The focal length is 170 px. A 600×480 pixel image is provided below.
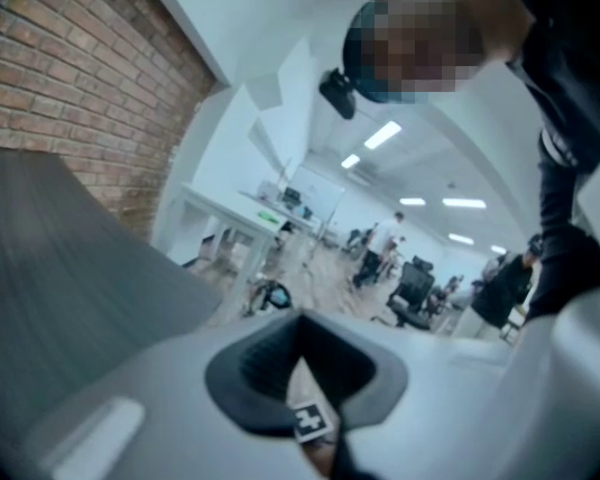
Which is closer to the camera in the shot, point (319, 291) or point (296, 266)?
point (319, 291)

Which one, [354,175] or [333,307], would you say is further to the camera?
[354,175]

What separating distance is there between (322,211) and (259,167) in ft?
5.39

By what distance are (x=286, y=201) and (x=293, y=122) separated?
1328 mm

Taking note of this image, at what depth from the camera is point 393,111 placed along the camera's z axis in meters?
2.17

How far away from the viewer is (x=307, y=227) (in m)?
2.16

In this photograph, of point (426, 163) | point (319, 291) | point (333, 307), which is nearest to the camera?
point (333, 307)

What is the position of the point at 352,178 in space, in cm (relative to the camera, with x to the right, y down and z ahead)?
(150.5, -172.9, 450.1)

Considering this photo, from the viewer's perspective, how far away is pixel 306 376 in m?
0.95

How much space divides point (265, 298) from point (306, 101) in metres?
2.85

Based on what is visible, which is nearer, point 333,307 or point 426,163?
point 333,307

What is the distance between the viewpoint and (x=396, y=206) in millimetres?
4434

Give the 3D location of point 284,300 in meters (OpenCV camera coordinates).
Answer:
(-0.129, 0.501, 1.370)

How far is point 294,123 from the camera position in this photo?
2.27 metres

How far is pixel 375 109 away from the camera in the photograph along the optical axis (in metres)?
2.36

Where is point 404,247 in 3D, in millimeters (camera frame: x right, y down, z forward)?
(2906, 231, 4302)

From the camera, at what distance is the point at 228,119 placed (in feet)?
2.74

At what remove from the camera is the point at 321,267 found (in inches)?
128.91

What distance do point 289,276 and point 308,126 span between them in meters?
3.25

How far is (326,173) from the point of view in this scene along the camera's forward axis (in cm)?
447.9

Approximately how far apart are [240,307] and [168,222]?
800 mm

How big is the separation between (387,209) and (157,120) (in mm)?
5059

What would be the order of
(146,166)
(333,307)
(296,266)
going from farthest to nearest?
(296,266)
(333,307)
(146,166)
